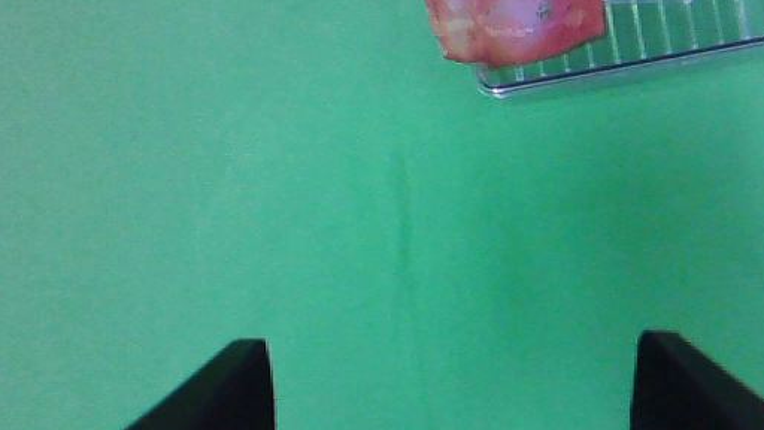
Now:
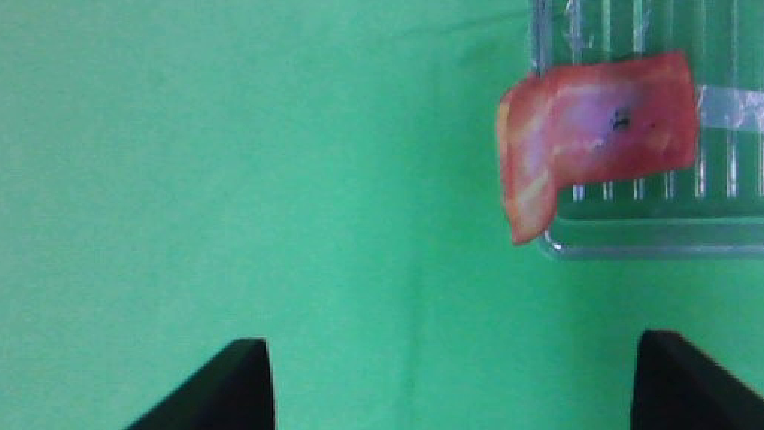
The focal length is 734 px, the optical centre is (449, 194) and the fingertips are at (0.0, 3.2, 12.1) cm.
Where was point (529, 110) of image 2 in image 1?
out of view
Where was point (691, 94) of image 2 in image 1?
out of view
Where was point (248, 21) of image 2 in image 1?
out of view
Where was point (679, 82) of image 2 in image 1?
out of view
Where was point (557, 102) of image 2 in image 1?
out of view
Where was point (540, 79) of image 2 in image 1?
out of view
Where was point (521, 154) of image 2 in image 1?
out of view
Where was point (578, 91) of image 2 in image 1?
out of view
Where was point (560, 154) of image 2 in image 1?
[495, 37]
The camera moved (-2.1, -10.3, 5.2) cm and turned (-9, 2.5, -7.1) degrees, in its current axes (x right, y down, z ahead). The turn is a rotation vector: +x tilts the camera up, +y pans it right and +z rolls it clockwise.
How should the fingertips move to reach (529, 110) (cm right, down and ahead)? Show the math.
Match in image 1: out of view, so can't triangulate
Estimated depth ≈ 20.1 cm
Right of the camera = (x - centre x) × depth / focal length = (529 - 449) × 20.1 / 734 = 2.2 cm
Down from the camera = (y - centre y) × depth / focal length = (110 - 194) × 20.1 / 734 = -2.3 cm
From the fingertips = (right, down, depth) - fingertips = (2.2, -2.3, 20.1) - (0.0, 3.2, 12.1) = (2.2, -5.5, 8.0) cm
Would the fingertips close on that exact spot? no
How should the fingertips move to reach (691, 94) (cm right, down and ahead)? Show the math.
Match in image 1: out of view, so can't triangulate
Estimated depth ≈ 26.3 cm
Right of the camera = (x - centre x) × depth / focal length = (691 - 449) × 26.3 / 734 = 8.7 cm
Down from the camera = (y - centre y) × depth / focal length = (94 - 194) × 26.3 / 734 = -3.6 cm
From the fingertips = (right, down, depth) - fingertips = (8.7, -3.6, 26.3) - (0.0, 3.2, 12.1) = (8.7, -6.8, 14.2) cm
Would the fingertips close on that exact spot? no
